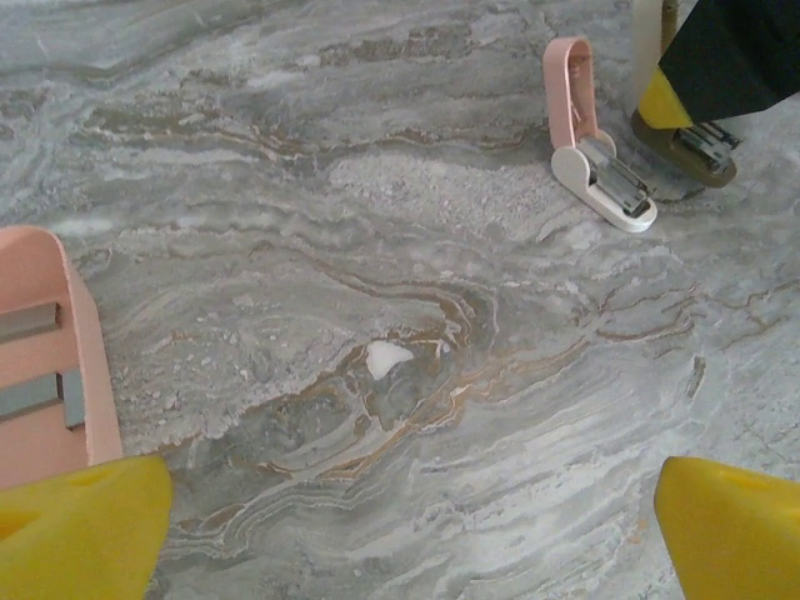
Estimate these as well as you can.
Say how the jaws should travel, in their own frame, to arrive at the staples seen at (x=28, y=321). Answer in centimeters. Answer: left by 17.8, down by 3.4, forward by 12.7
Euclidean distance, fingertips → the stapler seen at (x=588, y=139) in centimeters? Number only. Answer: 24.8
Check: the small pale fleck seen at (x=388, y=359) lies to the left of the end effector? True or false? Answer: True.
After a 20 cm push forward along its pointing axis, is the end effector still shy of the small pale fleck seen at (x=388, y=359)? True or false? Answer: False.
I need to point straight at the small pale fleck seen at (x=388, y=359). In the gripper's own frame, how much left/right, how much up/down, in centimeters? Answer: left by 1.1, down by 5.2
